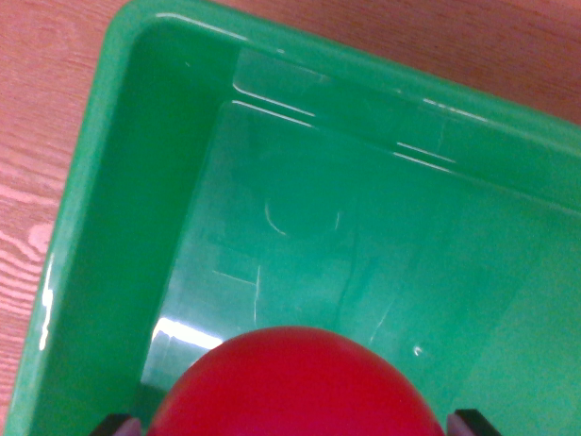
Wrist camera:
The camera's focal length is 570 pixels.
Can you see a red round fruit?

Yes.

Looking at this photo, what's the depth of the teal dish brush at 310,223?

I can't spot any teal dish brush.

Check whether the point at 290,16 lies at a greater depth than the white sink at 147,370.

This photo doesn't show any white sink.

